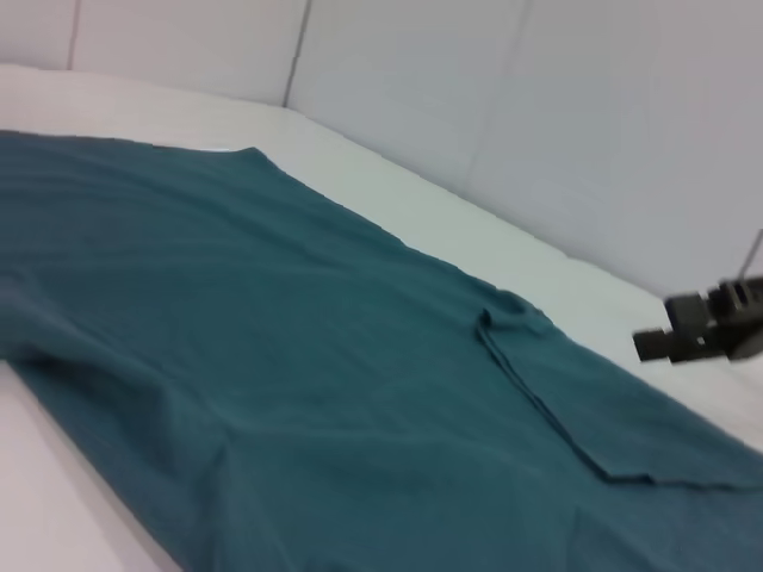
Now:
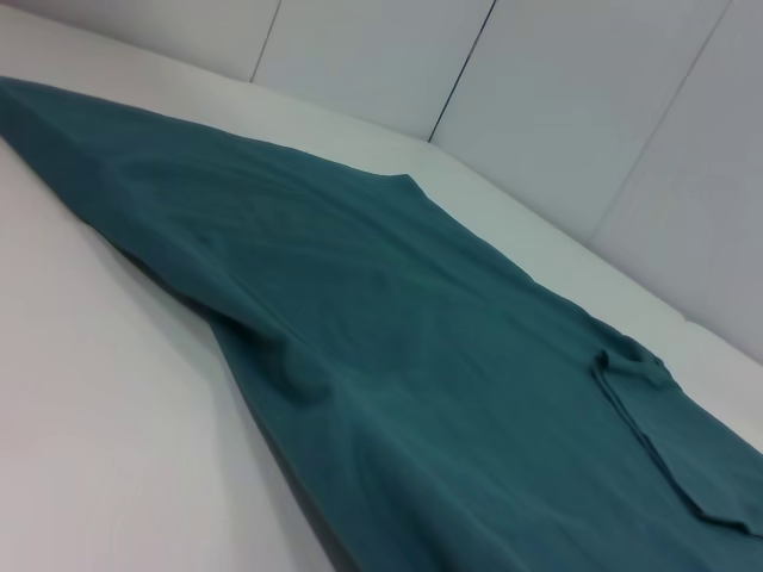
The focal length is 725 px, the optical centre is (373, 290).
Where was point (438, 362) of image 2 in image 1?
[304, 367]
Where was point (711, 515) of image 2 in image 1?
[616, 475]
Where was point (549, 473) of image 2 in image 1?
[439, 472]
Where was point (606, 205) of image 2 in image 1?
[471, 149]
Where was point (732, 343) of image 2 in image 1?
[612, 270]
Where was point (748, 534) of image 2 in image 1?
[654, 484]
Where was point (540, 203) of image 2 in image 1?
[407, 156]
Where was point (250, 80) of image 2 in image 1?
[68, 67]
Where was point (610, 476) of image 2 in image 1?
[506, 455]
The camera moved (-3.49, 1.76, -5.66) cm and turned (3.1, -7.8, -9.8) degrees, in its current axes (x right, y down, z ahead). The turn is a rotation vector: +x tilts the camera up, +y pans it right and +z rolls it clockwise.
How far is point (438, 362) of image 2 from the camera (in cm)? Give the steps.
Same point in image 1: (304, 367)
Lens distortion: small
With the camera's turn undone = (304, 367) rotated by (-3.1, 7.8, 9.8) degrees = (387, 402)
Disparity in x = 387 − 438 = -51 px
Pixels from centre = 387 − 373 = 14 px
Depth = (focal length × move right − pixels from centre × move ahead) ÷ disparity = (725 × (-3.49) − 14 × (-5.66)) ÷ (-51) = (-2530.25 − (-79.24)) ÷ (-51) = -2451.01 ÷ (-51) = 48.1 cm
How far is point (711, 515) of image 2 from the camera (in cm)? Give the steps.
Same point in image 1: (616, 475)
Lens distortion: small
With the camera's turn undone = (616, 475) rotated by (-3.1, 7.8, 9.8) degrees = (695, 579)
Disparity in y = 579 − 515 = 64 px
Pixels from centre = 579 − 290 = 289 px
Depth = (focal length × move down − pixels from centre × move ahead) ÷ disparity = (725 × 1.76 − 289 × (-5.66)) ÷ 64 = (1276 − (-1635.74)) ÷ 64 = 2911.74 ÷ 64 = 45.5 cm
